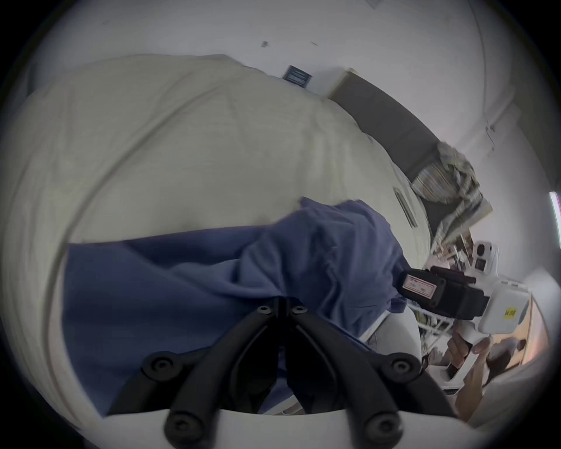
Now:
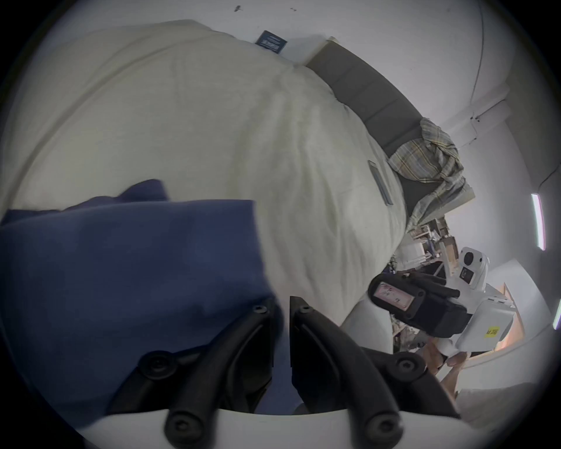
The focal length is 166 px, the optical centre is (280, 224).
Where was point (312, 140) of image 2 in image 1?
[348, 175]
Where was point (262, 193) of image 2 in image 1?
hidden
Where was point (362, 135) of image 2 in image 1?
[386, 164]
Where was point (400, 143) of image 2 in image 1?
[420, 167]
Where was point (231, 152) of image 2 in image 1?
[295, 188]
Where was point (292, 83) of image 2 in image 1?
[324, 120]
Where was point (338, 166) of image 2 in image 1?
[369, 196]
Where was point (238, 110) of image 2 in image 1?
[292, 151]
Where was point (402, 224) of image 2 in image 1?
[427, 244]
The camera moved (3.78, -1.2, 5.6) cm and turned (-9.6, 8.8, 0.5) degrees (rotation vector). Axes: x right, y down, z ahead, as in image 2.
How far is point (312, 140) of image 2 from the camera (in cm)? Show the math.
In image 1: (348, 175)
Lens distortion: too large to triangulate
Estimated depth ~ 28.2 cm
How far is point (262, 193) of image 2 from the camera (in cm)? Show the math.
In image 1: hidden, so can't triangulate
Estimated depth ~ 16.9 cm
